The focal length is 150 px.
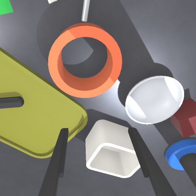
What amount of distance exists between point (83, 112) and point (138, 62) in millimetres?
133

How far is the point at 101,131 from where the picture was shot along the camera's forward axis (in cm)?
28.7

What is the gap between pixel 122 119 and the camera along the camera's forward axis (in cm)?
32.2

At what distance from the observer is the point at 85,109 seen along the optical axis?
0.985ft

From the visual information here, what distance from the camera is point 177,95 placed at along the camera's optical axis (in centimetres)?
28.2

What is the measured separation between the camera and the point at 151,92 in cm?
28.9

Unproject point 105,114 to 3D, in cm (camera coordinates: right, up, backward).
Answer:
(1.4, -3.5, -31.2)

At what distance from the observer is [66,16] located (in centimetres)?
21.3

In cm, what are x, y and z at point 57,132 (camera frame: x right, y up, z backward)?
(-9.0, -7.6, -32.1)

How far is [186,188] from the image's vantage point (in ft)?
1.584

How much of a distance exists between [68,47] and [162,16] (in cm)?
14.5

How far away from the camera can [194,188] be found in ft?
1.593

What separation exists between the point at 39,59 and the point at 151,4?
7.22 inches

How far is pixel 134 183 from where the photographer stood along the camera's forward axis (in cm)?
45.0

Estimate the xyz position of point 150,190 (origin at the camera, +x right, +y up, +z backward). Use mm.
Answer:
(157, -281, -477)
